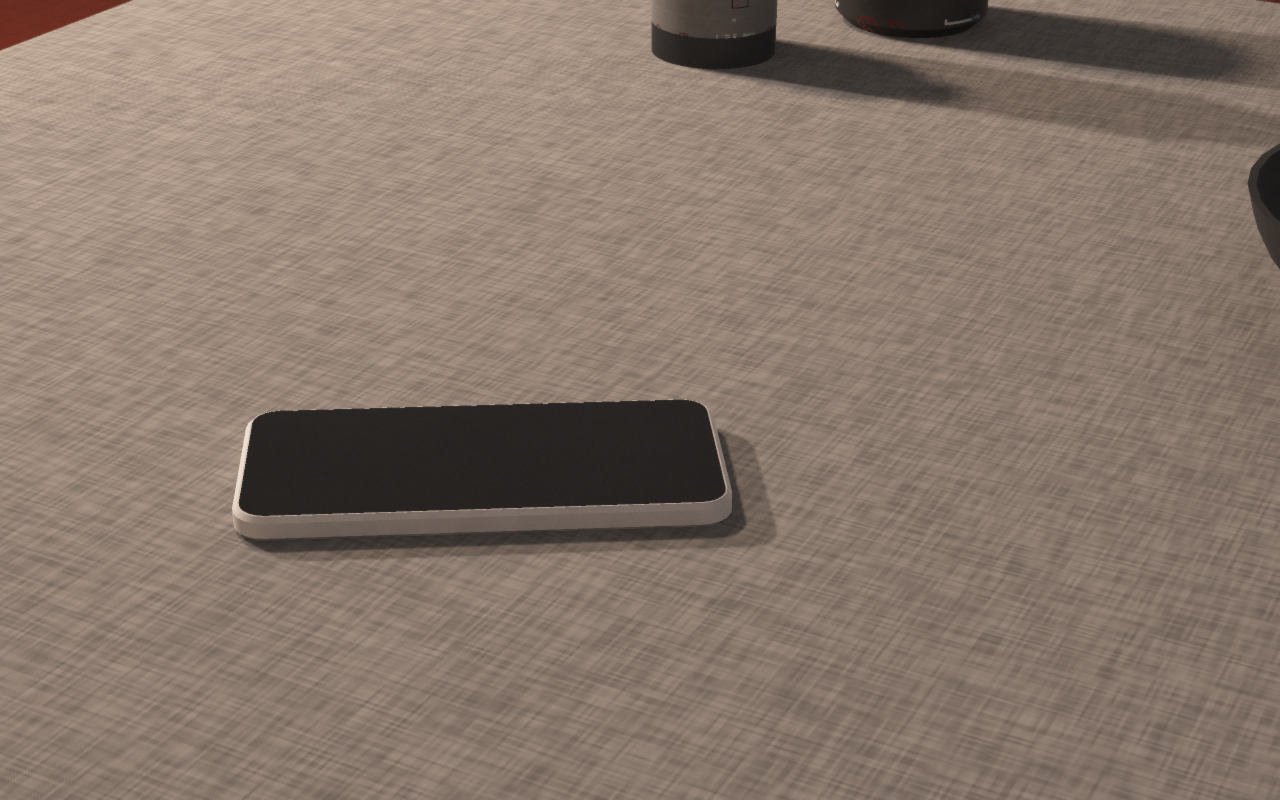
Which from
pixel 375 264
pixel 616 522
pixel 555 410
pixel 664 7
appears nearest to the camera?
pixel 616 522

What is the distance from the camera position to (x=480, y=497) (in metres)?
0.642

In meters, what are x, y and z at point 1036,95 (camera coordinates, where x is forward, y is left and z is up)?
(1.002, -0.182, 0.139)

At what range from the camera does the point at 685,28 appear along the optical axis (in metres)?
1.027

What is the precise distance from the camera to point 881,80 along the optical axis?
1.019 metres

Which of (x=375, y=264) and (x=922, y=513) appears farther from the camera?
(x=375, y=264)

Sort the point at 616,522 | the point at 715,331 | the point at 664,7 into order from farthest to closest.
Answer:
the point at 664,7
the point at 715,331
the point at 616,522

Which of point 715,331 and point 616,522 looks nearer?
point 616,522

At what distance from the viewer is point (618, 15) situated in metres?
1.109

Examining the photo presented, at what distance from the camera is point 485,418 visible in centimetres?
68.8

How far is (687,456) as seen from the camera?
66.7 cm

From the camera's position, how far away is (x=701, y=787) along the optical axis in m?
0.531

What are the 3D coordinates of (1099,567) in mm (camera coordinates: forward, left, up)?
(626, -131, -48)

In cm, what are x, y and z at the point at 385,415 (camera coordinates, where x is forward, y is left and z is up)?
(68.9, 8.0, -0.5)

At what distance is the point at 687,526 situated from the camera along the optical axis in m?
0.644

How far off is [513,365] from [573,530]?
4.50 inches

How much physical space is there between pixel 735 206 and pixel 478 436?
0.767 ft

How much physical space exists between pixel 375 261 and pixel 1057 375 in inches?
10.15

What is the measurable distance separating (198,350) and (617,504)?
0.617ft

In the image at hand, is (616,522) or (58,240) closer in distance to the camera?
(616,522)

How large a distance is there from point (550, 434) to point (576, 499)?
42mm

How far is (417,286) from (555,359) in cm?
8.1

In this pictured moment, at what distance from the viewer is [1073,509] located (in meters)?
0.656
